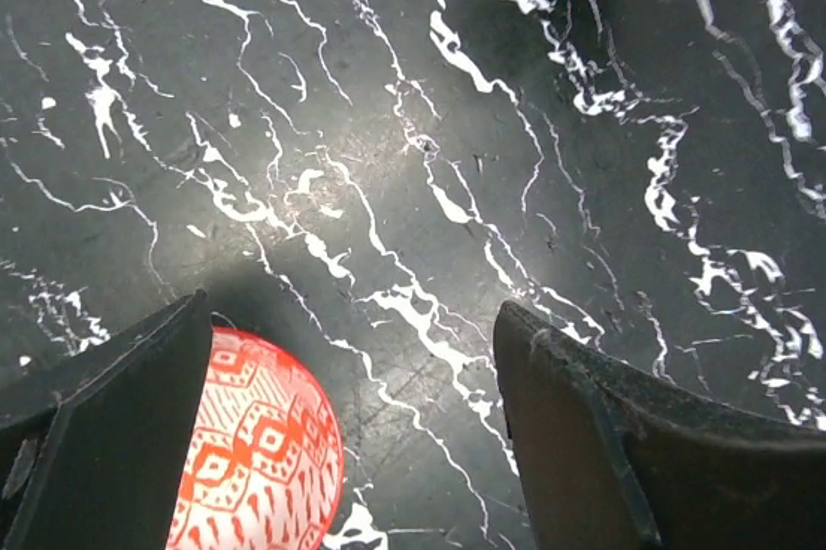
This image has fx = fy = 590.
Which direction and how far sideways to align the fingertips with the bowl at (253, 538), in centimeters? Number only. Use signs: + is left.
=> 3.1
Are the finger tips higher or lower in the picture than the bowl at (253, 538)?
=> higher
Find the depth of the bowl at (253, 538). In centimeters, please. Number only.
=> 18.4
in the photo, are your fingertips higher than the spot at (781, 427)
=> yes
